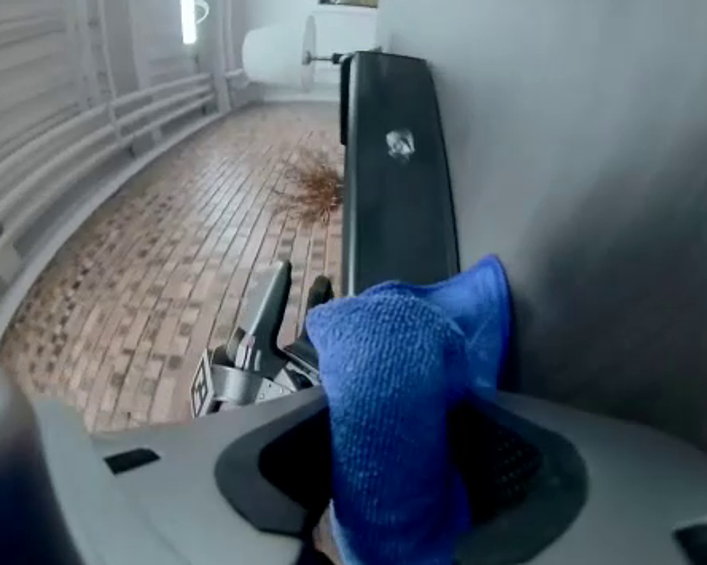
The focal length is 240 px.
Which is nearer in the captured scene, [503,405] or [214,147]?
[503,405]

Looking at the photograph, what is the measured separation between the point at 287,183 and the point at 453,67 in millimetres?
1209

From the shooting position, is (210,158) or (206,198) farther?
(210,158)

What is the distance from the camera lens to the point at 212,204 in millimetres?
1080

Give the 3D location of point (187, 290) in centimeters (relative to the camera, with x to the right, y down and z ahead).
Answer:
(-55.5, 3.1, 74.3)

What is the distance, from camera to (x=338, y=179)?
0.60 metres

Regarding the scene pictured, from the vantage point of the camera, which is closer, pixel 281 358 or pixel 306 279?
pixel 281 358

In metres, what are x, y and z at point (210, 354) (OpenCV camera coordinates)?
(-0.144, 0.072, 0.228)

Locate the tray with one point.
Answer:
(397, 185)

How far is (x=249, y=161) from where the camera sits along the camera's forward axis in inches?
55.94

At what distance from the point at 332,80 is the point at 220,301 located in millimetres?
3432

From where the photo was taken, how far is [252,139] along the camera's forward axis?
68.49 inches

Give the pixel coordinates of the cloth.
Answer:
[397,406]

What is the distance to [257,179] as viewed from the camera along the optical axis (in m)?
1.25

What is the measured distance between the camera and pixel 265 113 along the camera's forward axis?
7.852 ft

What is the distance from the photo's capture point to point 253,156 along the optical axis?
1.47 m

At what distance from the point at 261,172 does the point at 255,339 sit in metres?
1.37

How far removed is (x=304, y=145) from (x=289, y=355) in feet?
5.87

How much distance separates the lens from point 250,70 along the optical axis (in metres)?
0.50
